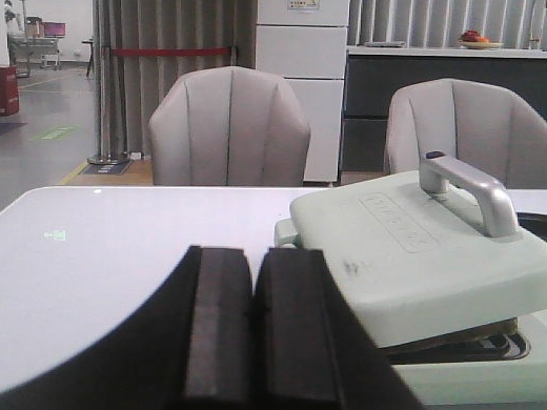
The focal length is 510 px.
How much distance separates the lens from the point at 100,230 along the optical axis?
742 mm

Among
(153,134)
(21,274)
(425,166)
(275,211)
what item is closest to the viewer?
(425,166)

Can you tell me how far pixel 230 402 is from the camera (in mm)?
73

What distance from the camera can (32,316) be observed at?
1.719ft

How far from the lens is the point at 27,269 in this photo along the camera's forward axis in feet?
2.036

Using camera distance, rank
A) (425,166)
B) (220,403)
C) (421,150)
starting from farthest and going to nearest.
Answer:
(421,150) → (425,166) → (220,403)

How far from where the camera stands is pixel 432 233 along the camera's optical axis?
0.431 m

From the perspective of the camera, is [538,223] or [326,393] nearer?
[326,393]

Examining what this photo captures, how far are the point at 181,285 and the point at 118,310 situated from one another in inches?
18.73

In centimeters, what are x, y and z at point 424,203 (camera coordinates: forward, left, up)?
(48.9, -14.1, 0.2)

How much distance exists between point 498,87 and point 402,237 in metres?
1.167

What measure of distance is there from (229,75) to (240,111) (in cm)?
12.1

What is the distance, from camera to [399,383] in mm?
78

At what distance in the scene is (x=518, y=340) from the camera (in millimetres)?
406

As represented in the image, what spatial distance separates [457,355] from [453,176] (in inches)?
5.83

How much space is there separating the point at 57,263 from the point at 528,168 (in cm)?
120.5

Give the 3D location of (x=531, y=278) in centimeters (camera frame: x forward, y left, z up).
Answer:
(36.3, -17.5, -4.9)

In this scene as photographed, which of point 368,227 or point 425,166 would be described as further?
point 425,166

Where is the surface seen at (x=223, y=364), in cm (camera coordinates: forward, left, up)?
(7.9, 0.8, -2.4)

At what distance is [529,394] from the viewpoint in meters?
0.392

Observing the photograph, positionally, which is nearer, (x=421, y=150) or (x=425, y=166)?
(x=425, y=166)

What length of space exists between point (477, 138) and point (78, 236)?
1.119 metres

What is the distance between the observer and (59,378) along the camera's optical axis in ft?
0.227
